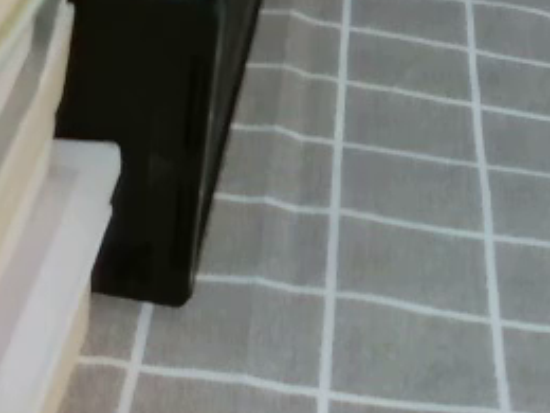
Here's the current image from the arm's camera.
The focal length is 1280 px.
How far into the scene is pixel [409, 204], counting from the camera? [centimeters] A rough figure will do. 40
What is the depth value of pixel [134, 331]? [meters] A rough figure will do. 0.33
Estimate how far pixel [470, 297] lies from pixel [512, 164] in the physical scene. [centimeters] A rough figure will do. 8
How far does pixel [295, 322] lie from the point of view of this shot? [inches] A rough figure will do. 14
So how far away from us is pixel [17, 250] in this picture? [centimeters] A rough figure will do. 28
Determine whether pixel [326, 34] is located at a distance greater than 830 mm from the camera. no
